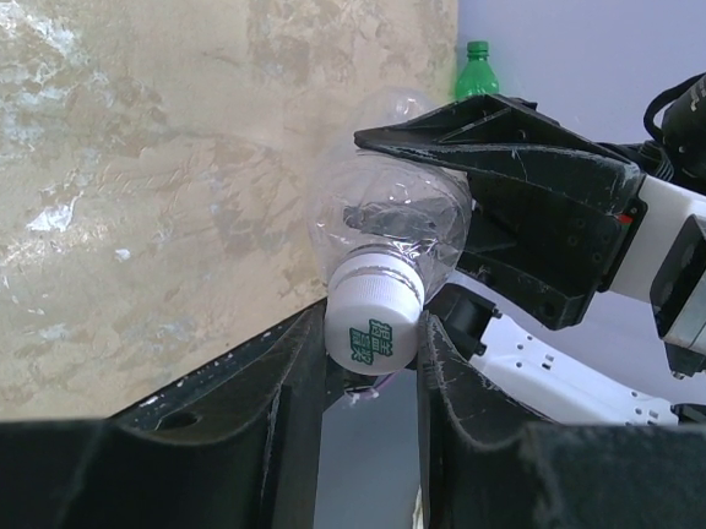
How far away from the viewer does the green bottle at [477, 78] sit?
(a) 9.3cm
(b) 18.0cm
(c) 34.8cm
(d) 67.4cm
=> (d)
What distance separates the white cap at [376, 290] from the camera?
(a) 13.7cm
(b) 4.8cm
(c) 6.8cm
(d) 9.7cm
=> (a)
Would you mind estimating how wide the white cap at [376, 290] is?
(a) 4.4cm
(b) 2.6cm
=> (b)
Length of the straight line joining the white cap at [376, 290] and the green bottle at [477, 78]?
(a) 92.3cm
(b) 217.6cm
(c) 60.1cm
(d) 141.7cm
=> (c)
